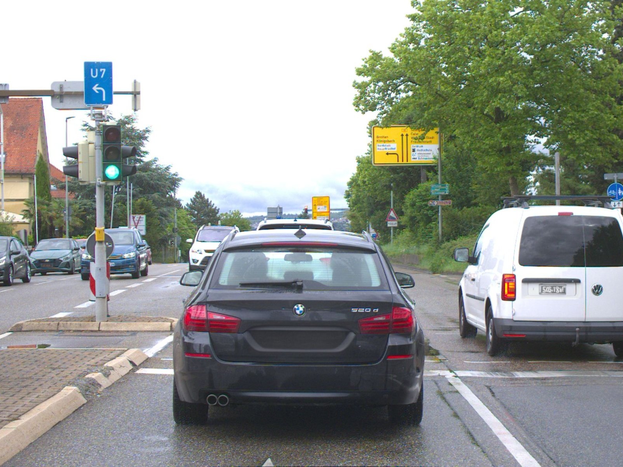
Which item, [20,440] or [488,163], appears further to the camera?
[488,163]

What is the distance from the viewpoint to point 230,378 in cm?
884

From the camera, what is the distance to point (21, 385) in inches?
453

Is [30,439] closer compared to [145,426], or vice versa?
[30,439]

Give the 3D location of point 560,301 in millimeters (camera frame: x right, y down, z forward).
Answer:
(2771, 746, 14818)

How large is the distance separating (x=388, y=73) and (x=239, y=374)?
45.6 m

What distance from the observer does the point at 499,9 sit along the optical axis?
48.9 metres

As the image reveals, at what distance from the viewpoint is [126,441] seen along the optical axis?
9.27 metres

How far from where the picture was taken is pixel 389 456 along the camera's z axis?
29.1ft

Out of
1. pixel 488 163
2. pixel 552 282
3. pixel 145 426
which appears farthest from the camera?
pixel 488 163

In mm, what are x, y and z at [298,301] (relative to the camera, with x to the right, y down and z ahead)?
(-87, 449, 8870)

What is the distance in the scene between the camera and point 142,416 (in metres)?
10.5

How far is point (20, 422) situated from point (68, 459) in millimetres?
856

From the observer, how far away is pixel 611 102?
51.0 m

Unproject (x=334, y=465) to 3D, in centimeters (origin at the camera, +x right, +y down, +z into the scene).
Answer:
(15, 145, 840)

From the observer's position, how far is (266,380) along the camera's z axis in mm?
8737

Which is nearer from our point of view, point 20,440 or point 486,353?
point 20,440

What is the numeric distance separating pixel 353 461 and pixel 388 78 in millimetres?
46284

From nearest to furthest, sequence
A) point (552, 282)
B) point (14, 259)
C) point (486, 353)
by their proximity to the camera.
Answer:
point (552, 282)
point (486, 353)
point (14, 259)

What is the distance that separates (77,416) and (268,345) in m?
2.59

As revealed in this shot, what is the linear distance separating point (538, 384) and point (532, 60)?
1475 inches

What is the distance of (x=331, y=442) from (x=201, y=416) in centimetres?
94

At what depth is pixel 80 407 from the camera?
10660mm
